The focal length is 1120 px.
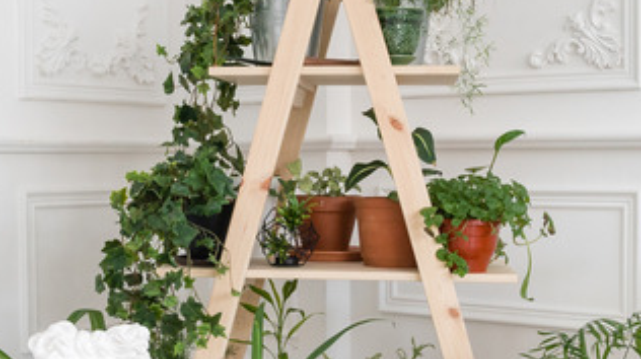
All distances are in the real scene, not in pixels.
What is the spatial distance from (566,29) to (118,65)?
134cm

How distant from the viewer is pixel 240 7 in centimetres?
260

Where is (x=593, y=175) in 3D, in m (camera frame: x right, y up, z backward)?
(0.72, 0.01, -3.07)

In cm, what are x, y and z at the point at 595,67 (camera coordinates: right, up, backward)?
(72, 29, -306)

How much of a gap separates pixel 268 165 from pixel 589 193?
1039 millimetres

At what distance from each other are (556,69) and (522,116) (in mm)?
155

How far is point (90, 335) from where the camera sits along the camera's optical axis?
2.10 meters

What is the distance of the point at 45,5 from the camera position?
3.23 metres

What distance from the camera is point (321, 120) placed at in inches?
134

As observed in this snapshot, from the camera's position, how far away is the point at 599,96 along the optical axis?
3050 millimetres

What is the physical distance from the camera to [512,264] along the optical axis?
3210 mm

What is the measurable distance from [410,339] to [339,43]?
0.93m

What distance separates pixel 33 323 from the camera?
10.5ft

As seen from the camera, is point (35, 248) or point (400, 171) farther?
point (35, 248)

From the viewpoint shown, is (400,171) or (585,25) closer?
(400,171)

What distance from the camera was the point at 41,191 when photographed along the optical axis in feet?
10.6

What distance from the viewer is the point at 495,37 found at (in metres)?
3.20

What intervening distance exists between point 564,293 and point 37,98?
158cm

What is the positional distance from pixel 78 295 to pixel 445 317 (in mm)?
1369

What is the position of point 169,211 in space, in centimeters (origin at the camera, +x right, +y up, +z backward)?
(-34, -7, -250)
